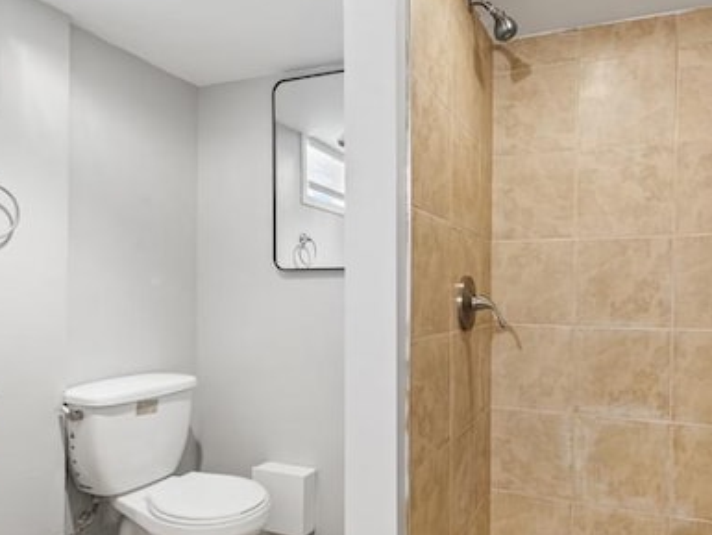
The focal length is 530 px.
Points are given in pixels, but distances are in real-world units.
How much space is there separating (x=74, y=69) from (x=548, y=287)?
1907mm

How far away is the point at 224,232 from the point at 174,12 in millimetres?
921

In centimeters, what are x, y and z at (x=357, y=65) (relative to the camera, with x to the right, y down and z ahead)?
(1, -43, 117)

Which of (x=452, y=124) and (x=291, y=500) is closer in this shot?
(x=452, y=124)

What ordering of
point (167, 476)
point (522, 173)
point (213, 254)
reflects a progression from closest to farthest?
point (522, 173), point (167, 476), point (213, 254)

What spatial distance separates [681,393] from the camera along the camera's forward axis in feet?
5.16

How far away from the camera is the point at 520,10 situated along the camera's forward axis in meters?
1.70

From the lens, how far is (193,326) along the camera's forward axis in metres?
2.59

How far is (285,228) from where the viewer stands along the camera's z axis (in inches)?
94.7

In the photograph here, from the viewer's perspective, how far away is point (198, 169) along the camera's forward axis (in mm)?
2651

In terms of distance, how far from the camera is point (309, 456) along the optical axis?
2.30 metres

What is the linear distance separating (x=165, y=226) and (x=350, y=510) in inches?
68.0

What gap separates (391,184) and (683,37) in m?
1.23

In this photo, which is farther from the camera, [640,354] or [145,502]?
[145,502]

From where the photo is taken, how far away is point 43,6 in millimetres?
2000

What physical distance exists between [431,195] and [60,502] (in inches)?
68.5

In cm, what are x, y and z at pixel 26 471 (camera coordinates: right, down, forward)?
(-108, 68, 188)

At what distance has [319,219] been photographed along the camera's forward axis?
2.34 metres

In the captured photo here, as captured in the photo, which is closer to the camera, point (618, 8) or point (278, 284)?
point (618, 8)

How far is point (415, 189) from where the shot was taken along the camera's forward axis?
1.20 metres

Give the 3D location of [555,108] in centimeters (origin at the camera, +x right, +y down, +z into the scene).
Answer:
(69, -54, 178)

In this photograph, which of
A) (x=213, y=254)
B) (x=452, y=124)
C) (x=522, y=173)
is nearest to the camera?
(x=452, y=124)

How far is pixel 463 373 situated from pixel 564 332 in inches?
18.0
